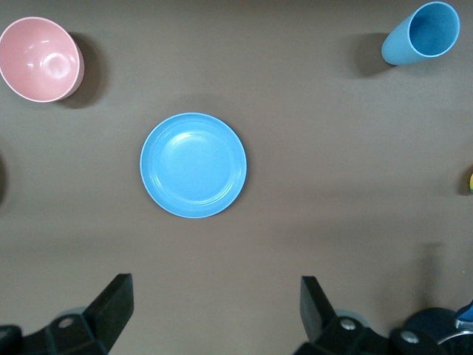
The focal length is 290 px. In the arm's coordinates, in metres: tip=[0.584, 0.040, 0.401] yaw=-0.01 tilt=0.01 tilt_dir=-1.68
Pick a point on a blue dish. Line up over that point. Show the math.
Blue dish: pixel (193, 165)
Going straight down, the gripper lands at: (231, 184)
Error right in the picture ≈ -0.072 m
Error up in the picture ≈ 0.036 m
Picture right, in the arm's axes = (cos(yaw), sin(yaw)) = (cos(-0.01), sin(-0.01)) = (1.000, -0.010)
Picture up, in the arm's axes = (-sin(yaw), cos(yaw)) = (0.010, 1.000)
Move = error right · picture right + error up · picture up = -0.072 · (1.000, -0.010) + 0.036 · (0.010, 1.000) = (-0.072, 0.037) m
New position = tip + move = (0.584, 0.040) + (-0.072, 0.037) = (0.512, 0.077) m
Length of the move = √((-0.072)² + 0.037²) = 0.081 m
Already lined up (within 0.02 m)? 0.081 ≥ 0.02, so no
